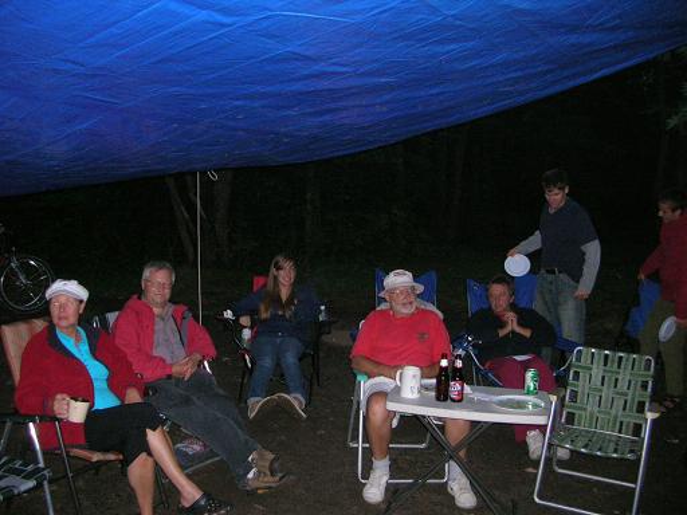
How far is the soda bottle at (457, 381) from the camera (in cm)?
309.4
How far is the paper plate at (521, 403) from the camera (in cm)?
312.1
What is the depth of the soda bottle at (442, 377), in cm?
311.7
